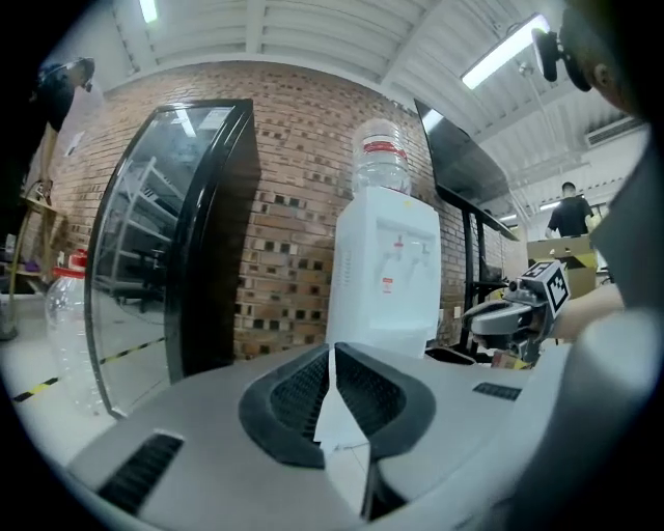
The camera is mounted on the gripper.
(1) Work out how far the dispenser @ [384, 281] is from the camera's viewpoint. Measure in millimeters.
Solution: ~436 millimeters
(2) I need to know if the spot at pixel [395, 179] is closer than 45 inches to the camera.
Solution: yes
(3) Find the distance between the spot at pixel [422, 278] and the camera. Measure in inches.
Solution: ~18.9 inches
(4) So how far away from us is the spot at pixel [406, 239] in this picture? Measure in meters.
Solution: ~0.469 meters
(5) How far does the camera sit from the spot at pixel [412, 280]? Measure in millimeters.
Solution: ~471 millimeters
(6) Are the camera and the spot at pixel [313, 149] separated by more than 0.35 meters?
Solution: yes
